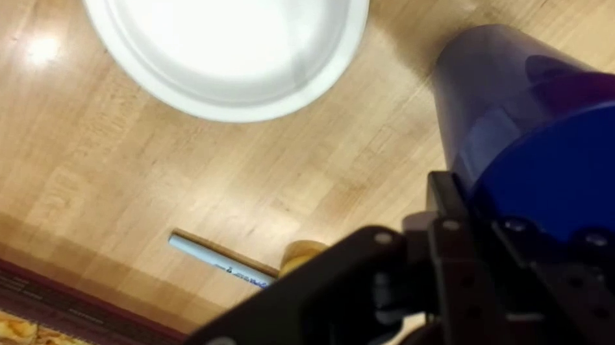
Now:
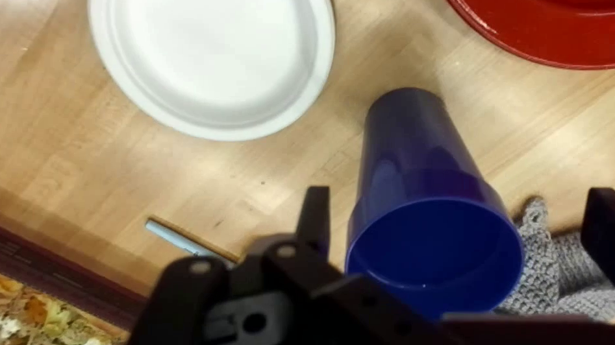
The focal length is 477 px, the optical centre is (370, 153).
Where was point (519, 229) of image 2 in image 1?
hidden
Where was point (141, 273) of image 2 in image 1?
[169, 301]
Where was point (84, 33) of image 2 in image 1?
[78, 11]
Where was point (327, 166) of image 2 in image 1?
[372, 145]
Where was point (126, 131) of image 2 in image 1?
[136, 127]
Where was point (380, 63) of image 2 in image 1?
[425, 6]
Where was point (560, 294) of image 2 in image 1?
out of view
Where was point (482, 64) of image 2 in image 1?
out of view
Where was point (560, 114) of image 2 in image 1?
out of view
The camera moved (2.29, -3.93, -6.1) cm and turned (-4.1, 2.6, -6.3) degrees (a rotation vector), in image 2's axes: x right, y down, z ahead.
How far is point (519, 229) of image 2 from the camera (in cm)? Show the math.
In image 1: hidden, so can't triangulate
Estimated depth ≈ 40.8 cm
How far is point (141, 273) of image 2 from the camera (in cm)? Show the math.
In image 1: (169, 301)
Lens distortion: small
Without the rotation = (169, 301) rotated by (4.1, -2.6, 6.3) degrees = (134, 243)
Parallax in y = 243 − 273 = -30 px
Pixels from centre = 243 − 153 = 90 px
Depth = (focal length × move down − pixels from centre × move ahead) ÷ parallax = (477 × (-3.93) − 90 × (-6.1)) ÷ (-30) = (-1874.61 − (-549)) ÷ (-30) = -1325.61 ÷ (-30) = 44.2 cm
